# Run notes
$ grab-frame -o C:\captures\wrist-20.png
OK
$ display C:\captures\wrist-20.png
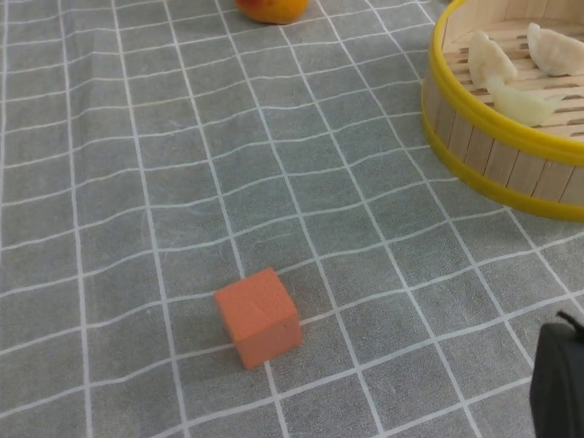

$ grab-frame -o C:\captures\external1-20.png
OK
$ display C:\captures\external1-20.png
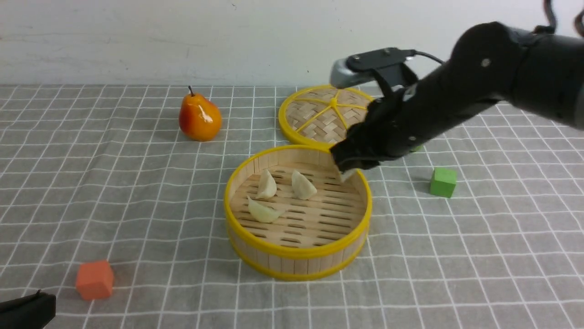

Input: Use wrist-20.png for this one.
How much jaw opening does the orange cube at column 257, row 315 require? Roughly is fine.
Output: 0.04 meters.
